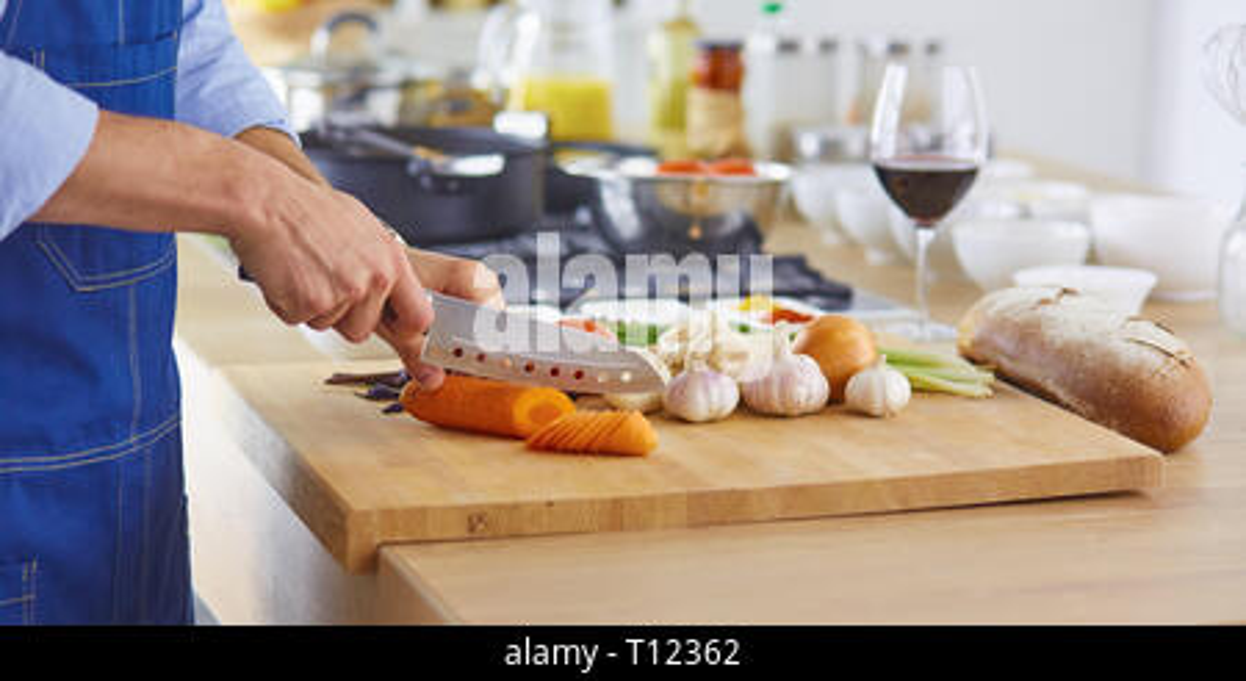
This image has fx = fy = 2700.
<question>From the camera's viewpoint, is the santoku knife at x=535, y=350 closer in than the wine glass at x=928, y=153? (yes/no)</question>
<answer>yes</answer>
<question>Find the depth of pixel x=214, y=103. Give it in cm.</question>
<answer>200.1 cm</answer>
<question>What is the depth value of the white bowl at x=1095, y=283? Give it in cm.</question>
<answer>224.8 cm</answer>
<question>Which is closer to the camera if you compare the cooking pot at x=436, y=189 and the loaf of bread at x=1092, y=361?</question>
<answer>the loaf of bread</answer>
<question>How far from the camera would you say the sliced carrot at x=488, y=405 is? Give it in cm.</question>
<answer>181.6 cm</answer>
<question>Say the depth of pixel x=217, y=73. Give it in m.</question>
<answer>1.998 m</answer>
